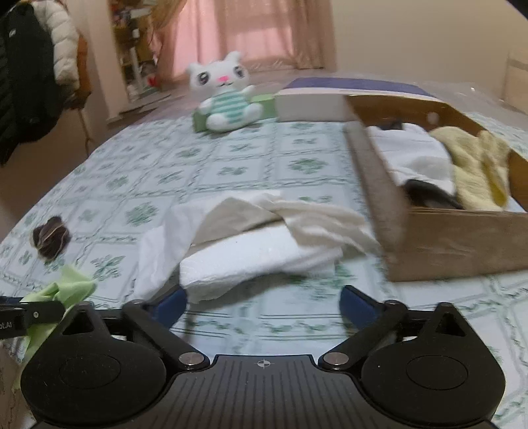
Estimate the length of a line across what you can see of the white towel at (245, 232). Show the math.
Actual size ≈ 5.7 cm
Edge pixels: (235, 191), (257, 276)
Size in the image = √((257 - 235)² + (276 - 191)²) = 88 px
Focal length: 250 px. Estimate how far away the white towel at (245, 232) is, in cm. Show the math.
Depth = focal length · actual size / size in the image = 250 · 5.7 / 88 = 16.2 cm
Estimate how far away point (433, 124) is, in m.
0.35
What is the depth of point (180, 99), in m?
0.90
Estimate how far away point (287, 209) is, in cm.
16.8
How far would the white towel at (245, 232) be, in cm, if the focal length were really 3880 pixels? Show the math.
Depth = focal length · actual size / size in the image = 3880 · 5.7 / 88 = 251.3 cm
